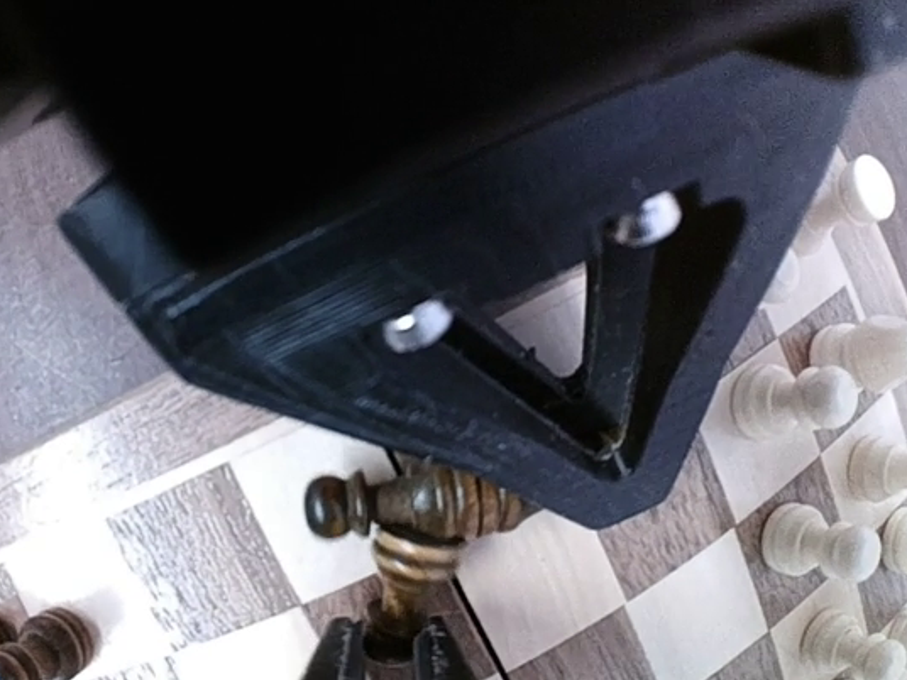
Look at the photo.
- How far is the board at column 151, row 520 from my fingertips? Roughly is fine.
- 5 centimeters.
- What's the left/right, up/down, in/out move that gets the jaws onto the dark brown rook at column 53, row 652? Roughly is fine.
- 6 centimeters left; 1 centimeter down; 1 centimeter back.
